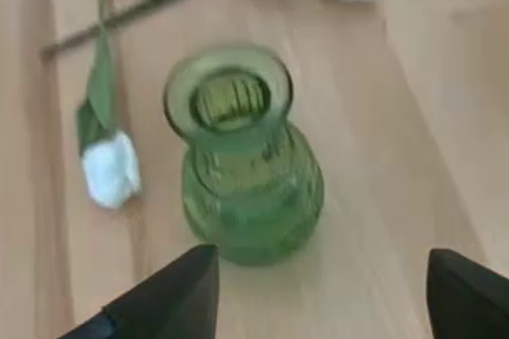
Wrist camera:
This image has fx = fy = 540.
[request] For a 10 centimeters opening, is the green vase narrow enough?
[reply] yes
[request] The white tulip at (109, 159) or the green vase: which one is farther away from the camera?
[reply] The farther one is the white tulip.
[request] Estimate the real-world distance between the green vase at (252, 192) and the white tulip at (109, 159). I need it in centimetres.
[reply] It comes to 12.6 centimeters.
[request] To pick up the white tulip at (109, 159), how wide is it across (centimetres)?
[reply] Looks like 3.2 centimeters.
